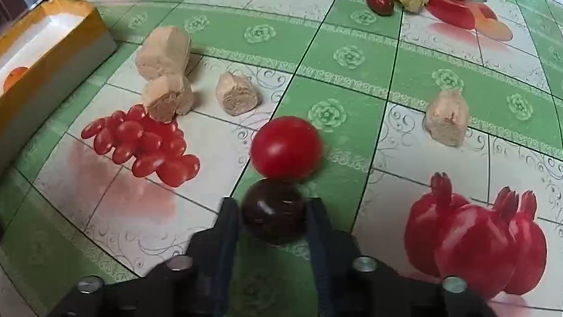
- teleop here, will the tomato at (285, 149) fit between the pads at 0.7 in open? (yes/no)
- no
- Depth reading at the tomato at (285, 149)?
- 4.9 in
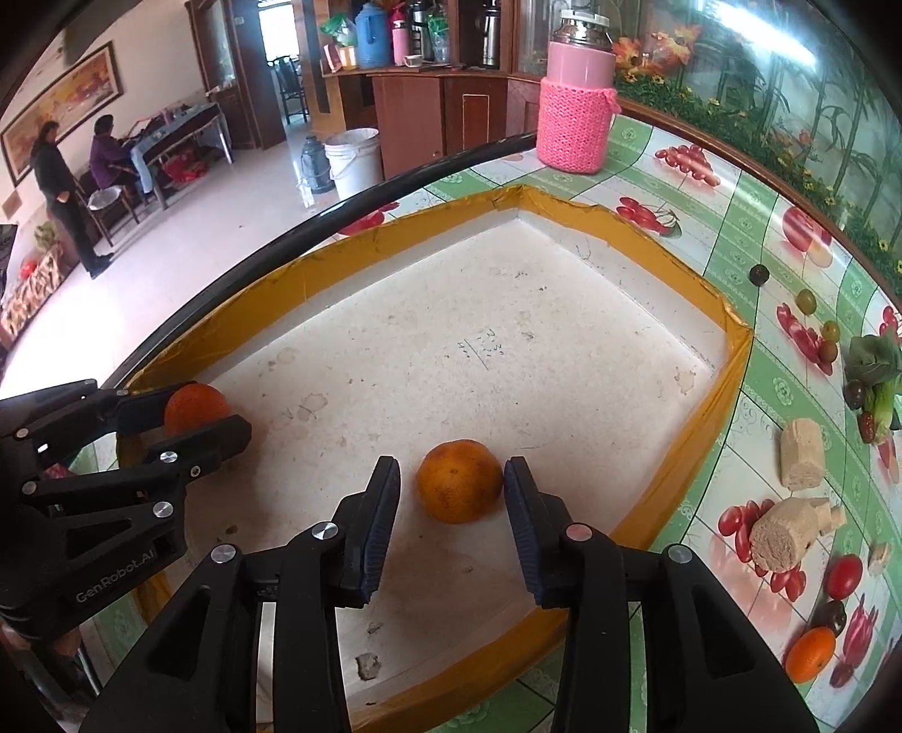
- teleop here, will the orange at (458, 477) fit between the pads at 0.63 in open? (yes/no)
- no
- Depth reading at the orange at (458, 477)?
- 4.1 in
